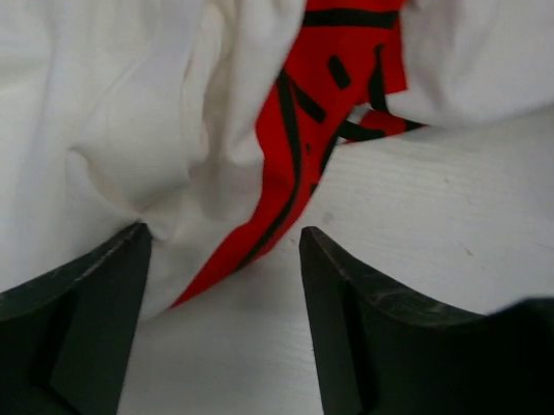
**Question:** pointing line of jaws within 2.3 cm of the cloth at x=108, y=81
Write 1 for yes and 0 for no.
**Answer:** 0

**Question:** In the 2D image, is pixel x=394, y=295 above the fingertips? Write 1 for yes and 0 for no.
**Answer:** 0

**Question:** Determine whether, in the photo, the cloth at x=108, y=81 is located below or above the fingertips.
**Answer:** above

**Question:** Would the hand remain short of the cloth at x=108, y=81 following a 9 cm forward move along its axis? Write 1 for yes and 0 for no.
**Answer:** 0

